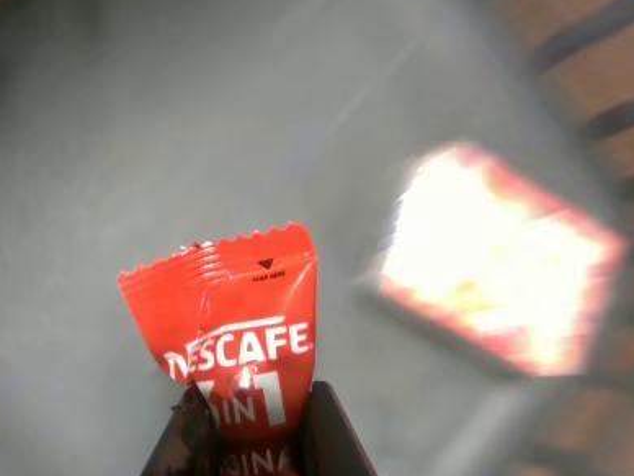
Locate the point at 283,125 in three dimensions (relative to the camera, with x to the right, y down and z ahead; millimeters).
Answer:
(-12, -39, 184)

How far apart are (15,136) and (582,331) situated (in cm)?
19.8

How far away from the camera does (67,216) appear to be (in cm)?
16.1

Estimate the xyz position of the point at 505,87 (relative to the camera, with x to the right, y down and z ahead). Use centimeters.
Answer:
(7.1, -5.7, 20.6)

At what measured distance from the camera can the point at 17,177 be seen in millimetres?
156

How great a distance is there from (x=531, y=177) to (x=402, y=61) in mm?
67

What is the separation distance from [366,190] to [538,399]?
9.8 cm

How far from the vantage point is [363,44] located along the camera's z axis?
19.3 cm

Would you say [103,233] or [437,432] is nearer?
[103,233]

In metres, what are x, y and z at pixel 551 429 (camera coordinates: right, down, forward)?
(0.082, 0.067, 0.194)

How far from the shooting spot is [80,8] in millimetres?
162

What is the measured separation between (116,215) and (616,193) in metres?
0.186

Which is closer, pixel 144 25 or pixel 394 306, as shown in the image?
pixel 144 25

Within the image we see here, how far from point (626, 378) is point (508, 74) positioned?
116 mm

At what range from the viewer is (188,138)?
0.173m

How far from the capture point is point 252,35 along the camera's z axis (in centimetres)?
18.0

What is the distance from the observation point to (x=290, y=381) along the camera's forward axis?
8.1 cm

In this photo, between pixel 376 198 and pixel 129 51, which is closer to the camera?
pixel 129 51

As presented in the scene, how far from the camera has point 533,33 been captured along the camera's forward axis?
19.5cm

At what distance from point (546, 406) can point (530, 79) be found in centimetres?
12.1

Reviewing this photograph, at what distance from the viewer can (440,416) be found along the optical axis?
0.644 ft
